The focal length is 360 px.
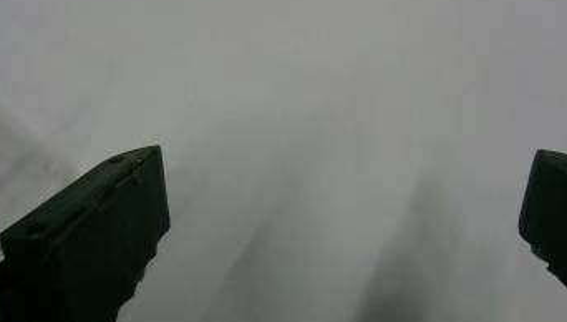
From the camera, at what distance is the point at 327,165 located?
0.147 metres

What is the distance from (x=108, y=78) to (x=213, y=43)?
0.163 ft

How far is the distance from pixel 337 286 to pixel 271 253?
0.085 ft

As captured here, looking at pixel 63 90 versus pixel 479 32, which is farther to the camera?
pixel 479 32

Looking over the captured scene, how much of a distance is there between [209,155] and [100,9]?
106mm

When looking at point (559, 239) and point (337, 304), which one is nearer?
point (559, 239)

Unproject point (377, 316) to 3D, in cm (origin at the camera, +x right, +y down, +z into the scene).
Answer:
(3.2, 5.2, 12.0)

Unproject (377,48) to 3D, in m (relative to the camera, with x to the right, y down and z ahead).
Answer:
(0.048, -0.057, 0.179)

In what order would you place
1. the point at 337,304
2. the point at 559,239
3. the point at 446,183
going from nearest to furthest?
the point at 559,239 → the point at 337,304 → the point at 446,183

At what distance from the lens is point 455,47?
181 mm

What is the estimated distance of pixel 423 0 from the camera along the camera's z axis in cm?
19.8

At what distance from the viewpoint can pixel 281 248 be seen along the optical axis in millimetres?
131

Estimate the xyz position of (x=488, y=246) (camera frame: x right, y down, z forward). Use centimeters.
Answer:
(7.8, 3.2, 13.1)

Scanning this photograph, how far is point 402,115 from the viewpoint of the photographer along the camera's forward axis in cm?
15.9

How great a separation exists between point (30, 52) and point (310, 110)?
0.132 m

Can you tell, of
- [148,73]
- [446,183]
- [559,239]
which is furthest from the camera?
[148,73]

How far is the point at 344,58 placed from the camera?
0.175 meters

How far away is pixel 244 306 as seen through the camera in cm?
12.2

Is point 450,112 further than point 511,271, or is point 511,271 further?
point 450,112

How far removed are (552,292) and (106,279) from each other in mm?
143

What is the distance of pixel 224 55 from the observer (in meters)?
0.174

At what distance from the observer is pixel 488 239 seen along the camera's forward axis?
133 mm

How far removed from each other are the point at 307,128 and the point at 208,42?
0.069m
